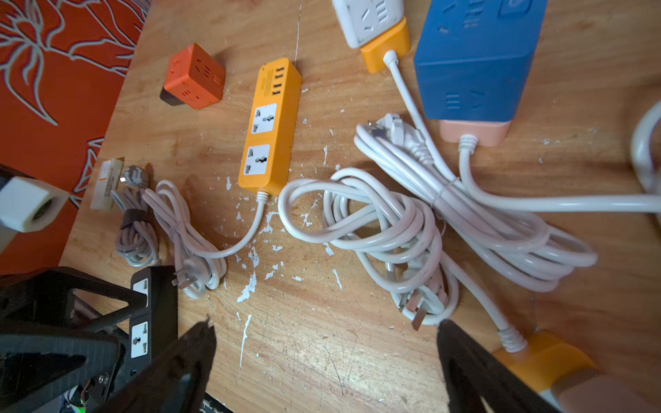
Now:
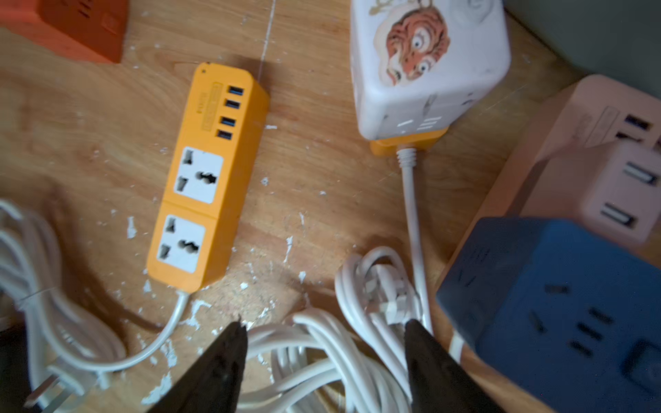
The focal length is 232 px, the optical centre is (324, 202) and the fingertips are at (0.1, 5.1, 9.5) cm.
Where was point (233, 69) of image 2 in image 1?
[278, 60]
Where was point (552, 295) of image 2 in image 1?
[447, 12]
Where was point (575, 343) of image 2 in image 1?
[468, 23]
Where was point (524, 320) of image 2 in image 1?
[436, 31]
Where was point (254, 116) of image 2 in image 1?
[292, 80]
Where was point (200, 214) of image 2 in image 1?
[266, 139]
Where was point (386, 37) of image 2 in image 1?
out of view
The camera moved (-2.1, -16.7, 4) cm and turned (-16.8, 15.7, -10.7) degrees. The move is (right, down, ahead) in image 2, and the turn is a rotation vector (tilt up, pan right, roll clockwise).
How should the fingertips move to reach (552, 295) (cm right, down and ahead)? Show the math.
Match in image 1: (447, 12)
Lens distortion: small, but non-square pixels can throw off triangulation
Depth ≈ 8.4 cm
Right of the camera ≈ 8.3 cm
Down from the camera ≈ 3.1 cm
Offset = (right, down, depth) - fingertips = (8.3, 3.1, 8.4) - (0.1, 5.1, 9.5) = (8.2, -2.0, -1.1) cm
Between the fingers? no
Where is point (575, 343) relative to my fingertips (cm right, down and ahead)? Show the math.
Match in image 1: (468, 23)
Lens distortion: small
Corrected for the turn = (468, 23) rotated by (16.8, -15.7, 10.7) degrees = (457, -41)
Shift in y = -41 - 343 = -384 px
Pixels from centre = -41 - 202 = -243 px
Depth = (focal length × move down - pixels from centre × move ahead) / shift = (232 × (-16.7) - (-243) × 4) / (-384) = (-3874.4 - (-972)) / (-384) = -2902.4 / (-384) = 7.6 cm
Right of the camera ≈ 8.3 cm
Down from the camera ≈ 4.3 cm
Offset = (right, down, depth) - fingertips = (8.3, 4.3, 7.6) - (0.1, 5.1, 9.5) = (8.2, -0.8, -1.9) cm
Between the fingers? no
